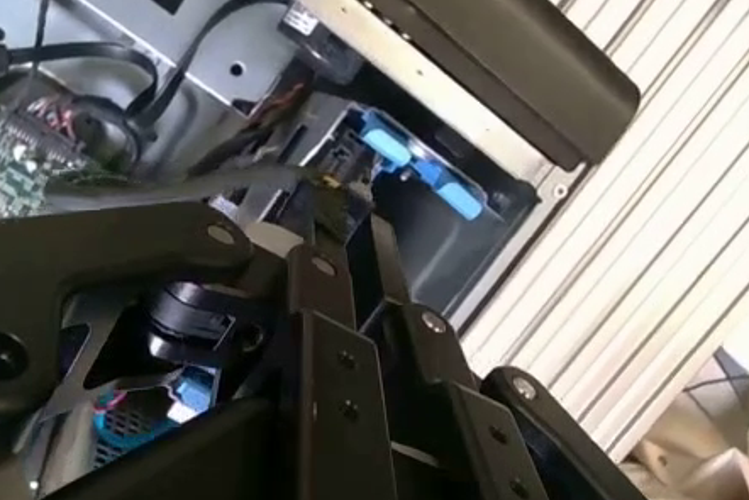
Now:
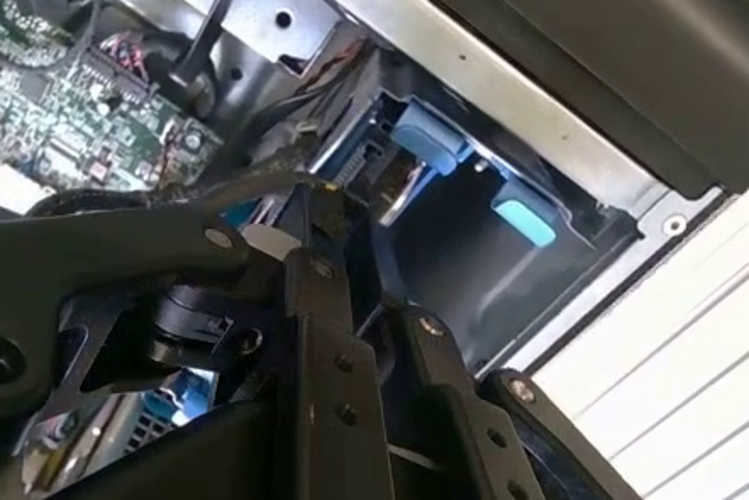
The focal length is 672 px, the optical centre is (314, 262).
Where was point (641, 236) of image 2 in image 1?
[539, 200]
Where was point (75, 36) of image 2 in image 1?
[0, 100]
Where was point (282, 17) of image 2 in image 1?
[235, 68]
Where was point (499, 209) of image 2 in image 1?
[441, 192]
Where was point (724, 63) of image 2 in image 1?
[579, 77]
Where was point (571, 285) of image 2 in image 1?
[492, 248]
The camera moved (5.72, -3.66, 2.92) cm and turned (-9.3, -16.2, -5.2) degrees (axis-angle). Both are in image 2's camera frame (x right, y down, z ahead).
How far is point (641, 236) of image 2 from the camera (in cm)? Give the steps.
In image 1: (539, 200)
Lens distortion: small
With the camera's turn undone = (539, 200) rotated by (9.3, 16.2, 5.2) degrees = (802, 102)
Parallax in x = 802 - 641 = 161 px
Pixels from centre = 802 - 314 = 488 px
Depth = (focal length × move right - pixels from centre × move ahead) / parallax = (672 × 5.72 - 488 × 2.92) / 161 = (3843.84 - 1424.96) / 161 = 2418.88 / 161 = 15.0 cm
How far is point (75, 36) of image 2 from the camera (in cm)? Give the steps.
In image 1: (0, 100)
Lens distortion: small
With the camera's turn undone = (0, 100) rotated by (9.3, 16.2, 5.2) degrees = (219, -22)
Parallax in x = 219 - 75 = 144 px
Pixels from centre = 219 - 314 = -95 px
Depth = (focal length × move right - pixels from centre × move ahead) / parallax = (672 × 5.72 - (-95) × 2.92) / 144 = (3843.84 - (-277.4)) / 144 = 4121.24 / 144 = 28.6 cm
